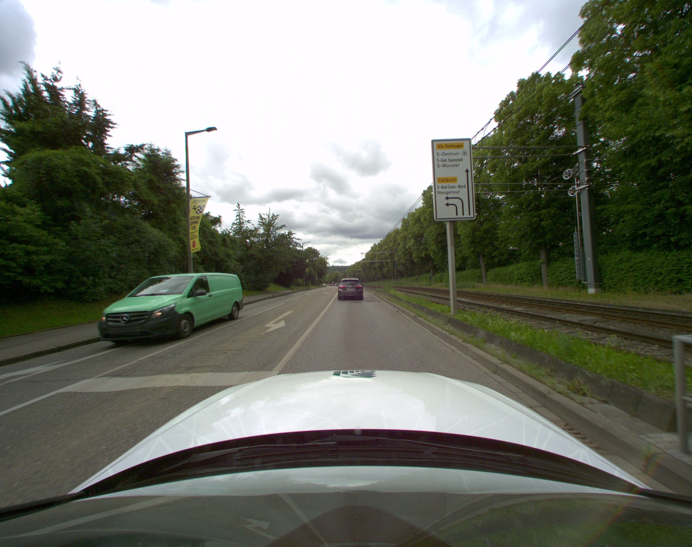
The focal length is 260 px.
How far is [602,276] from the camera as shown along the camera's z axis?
13967mm

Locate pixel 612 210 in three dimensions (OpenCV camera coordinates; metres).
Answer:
(13.16, -3.04, 13.02)

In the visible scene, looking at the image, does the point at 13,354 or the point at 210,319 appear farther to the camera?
the point at 210,319

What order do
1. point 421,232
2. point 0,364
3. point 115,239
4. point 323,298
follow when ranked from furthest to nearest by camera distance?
point 421,232, point 323,298, point 115,239, point 0,364

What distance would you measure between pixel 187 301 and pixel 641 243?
63.5 ft

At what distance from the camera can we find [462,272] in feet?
102

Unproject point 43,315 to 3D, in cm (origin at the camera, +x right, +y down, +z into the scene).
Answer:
(-1086, 153, 915)

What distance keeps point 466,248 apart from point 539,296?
1313cm

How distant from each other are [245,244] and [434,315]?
2997cm

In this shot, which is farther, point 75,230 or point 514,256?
point 514,256

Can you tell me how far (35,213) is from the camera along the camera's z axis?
949 centimetres

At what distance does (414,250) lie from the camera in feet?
141

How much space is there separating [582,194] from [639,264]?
4.52m

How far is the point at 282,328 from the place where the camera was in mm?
7765

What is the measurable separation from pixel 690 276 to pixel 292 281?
150ft

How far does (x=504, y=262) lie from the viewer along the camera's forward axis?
25.7m

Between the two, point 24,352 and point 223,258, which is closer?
point 24,352

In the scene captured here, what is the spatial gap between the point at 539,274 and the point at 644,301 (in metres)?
8.94

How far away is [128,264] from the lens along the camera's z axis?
554 inches

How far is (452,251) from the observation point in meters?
33.2

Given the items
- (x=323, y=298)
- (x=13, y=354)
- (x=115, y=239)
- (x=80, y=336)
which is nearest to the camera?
(x=13, y=354)

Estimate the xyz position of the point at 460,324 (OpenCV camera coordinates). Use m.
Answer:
(2.80, 1.32, 6.62)

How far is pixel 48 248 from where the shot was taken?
32.7ft
